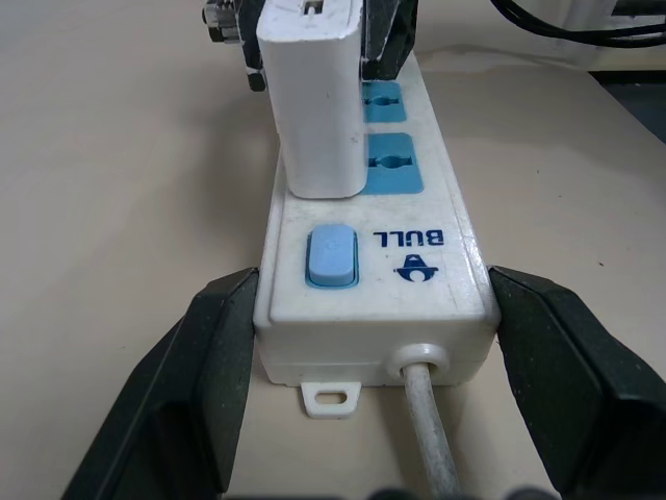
Find the power strip and give the pixel. If something is missing from the image, reply "skip". Answer: [379, 275]
Locate the white charger with one point. If something is missing from the image, reply "skip". Answer: [312, 99]
